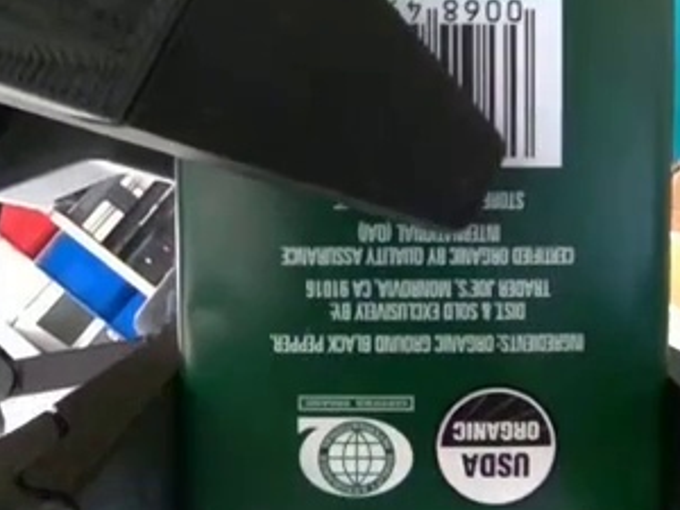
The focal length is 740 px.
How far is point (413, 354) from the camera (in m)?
0.080
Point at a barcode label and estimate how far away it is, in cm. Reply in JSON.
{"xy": [490, 32], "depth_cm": 7.8}
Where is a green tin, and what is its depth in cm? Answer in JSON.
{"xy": [425, 386], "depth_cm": 8.0}
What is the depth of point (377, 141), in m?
0.074
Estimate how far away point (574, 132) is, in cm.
7.9
